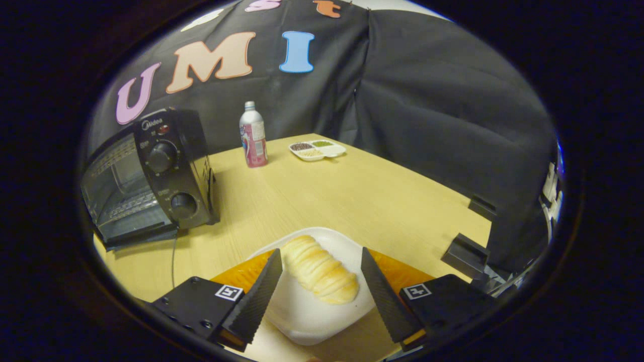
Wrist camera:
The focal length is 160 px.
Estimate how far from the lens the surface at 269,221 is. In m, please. Roughly 0.239m
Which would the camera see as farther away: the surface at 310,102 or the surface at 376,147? The surface at 376,147
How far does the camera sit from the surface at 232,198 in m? Roughly 0.292m
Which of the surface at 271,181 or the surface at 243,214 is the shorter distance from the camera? The surface at 243,214
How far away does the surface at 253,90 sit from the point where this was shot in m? Roughly 0.518m
